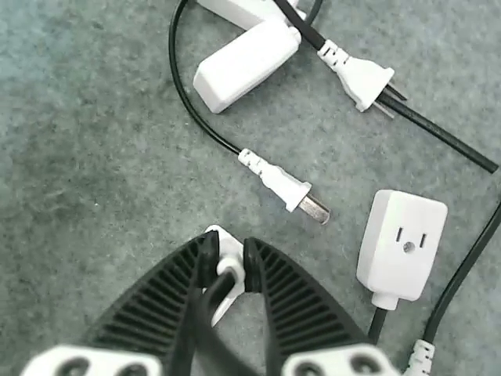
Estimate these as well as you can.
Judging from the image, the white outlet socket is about 5.7 centimetres long.
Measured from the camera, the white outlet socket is 16.7 centimetres away.
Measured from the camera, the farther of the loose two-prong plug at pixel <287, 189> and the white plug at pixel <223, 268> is the loose two-prong plug.
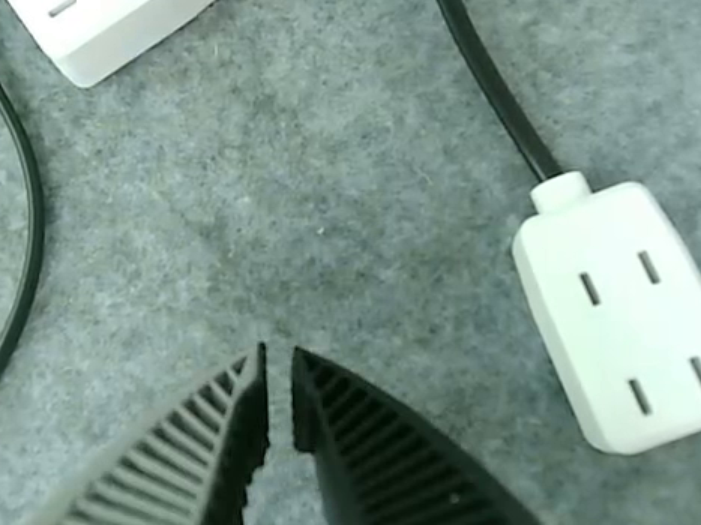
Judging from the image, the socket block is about 5.6 centimetres long.
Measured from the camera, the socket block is 13.2 centimetres away.
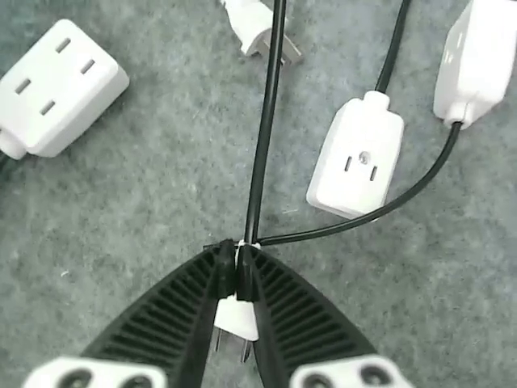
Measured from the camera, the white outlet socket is 15.5 centimetres away.
